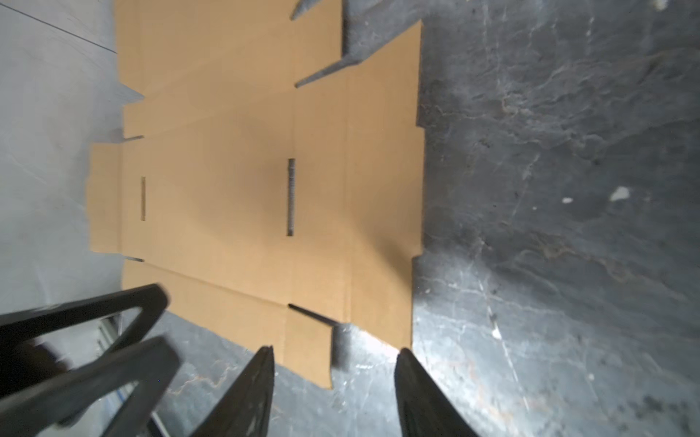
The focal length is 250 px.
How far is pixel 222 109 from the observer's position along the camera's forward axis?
24.2cm

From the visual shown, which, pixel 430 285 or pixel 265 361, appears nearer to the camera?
pixel 265 361

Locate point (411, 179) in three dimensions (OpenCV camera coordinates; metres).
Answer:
(0.046, -0.023, 0.147)

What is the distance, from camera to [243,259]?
232 millimetres

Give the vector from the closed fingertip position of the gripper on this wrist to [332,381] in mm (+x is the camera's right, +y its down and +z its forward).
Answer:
(-1, 63, 88)

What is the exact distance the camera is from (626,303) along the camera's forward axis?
0.10m

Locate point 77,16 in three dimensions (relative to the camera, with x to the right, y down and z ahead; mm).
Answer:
(-340, -253, 325)

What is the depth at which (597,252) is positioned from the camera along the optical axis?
4.18 inches

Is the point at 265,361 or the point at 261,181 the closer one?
the point at 265,361

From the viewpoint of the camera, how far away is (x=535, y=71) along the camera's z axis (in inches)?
4.52

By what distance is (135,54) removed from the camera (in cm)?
34.1

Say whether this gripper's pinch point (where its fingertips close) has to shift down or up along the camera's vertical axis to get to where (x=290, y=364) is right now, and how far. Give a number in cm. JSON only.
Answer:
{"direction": "down", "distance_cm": 6.1}

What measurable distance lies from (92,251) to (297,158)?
1.487ft

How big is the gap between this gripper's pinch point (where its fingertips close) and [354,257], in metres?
0.08

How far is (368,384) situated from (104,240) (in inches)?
18.22

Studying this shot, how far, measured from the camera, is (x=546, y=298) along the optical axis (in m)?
0.12

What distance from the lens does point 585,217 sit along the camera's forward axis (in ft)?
0.35

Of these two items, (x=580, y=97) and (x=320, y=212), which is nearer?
(x=580, y=97)

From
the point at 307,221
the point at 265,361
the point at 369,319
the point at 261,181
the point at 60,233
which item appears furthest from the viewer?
the point at 60,233

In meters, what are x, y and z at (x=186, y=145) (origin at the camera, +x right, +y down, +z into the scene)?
(-0.169, -0.079, 0.279)

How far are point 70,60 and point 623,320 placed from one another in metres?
0.58

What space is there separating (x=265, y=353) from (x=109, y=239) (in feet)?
1.51

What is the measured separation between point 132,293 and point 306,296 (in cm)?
10.8

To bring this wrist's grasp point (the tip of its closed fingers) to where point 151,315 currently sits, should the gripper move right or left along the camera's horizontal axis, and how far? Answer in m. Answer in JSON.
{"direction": "left", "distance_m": 0.110}

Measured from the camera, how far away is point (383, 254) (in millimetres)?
160

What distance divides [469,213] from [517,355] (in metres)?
0.07

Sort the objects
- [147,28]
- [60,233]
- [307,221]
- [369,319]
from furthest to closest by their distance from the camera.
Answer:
[60,233] > [147,28] > [307,221] > [369,319]
